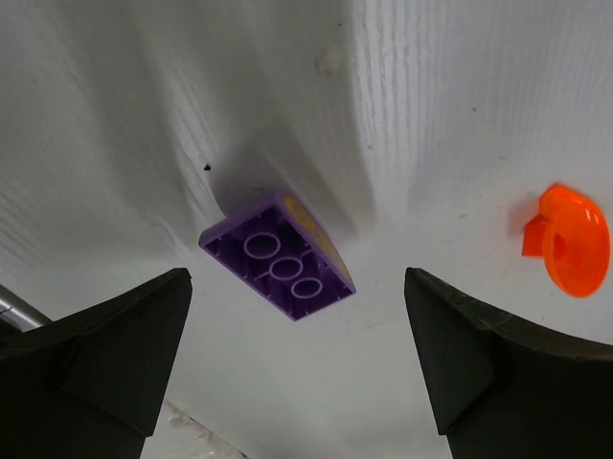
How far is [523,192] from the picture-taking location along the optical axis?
167 millimetres

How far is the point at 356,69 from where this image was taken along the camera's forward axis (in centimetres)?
11.6

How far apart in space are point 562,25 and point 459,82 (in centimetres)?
3.4

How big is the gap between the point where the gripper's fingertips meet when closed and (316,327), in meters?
0.078

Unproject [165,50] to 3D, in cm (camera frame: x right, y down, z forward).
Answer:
(-4.0, -5.2, 10.4)

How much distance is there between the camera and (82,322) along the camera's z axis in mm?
91

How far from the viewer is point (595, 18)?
0.387 feet

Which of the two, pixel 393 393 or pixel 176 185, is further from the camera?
pixel 393 393

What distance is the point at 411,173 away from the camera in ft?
0.489

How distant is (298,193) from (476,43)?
7.8 centimetres

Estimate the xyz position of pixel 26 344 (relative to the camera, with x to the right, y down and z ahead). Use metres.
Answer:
(-0.058, 0.023, 0.076)

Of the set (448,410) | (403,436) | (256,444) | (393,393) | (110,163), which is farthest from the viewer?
(403,436)

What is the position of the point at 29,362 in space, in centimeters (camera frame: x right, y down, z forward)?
(-4.9, 2.3, 6.5)

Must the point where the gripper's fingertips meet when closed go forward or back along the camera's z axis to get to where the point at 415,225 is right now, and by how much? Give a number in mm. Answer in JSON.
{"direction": "forward", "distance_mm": 21}

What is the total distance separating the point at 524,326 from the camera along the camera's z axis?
0.085 meters

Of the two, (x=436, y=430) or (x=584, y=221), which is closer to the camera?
(x=584, y=221)

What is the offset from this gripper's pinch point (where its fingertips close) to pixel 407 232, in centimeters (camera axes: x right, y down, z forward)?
(5.1, -1.7, 2.4)

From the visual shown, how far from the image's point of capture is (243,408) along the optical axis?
28.0cm

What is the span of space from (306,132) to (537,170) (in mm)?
104

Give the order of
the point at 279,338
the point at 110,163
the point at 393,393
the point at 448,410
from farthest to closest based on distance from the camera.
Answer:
the point at 393,393
the point at 279,338
the point at 110,163
the point at 448,410

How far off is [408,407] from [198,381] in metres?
0.199

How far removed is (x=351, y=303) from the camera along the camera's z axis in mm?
206

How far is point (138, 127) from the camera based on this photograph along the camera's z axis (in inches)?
4.64

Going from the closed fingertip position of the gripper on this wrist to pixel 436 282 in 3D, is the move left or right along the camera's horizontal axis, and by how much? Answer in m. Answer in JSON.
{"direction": "right", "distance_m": 0.047}

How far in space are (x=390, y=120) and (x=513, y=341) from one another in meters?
0.085

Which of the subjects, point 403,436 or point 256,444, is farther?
point 403,436

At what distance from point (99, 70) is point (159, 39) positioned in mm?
20
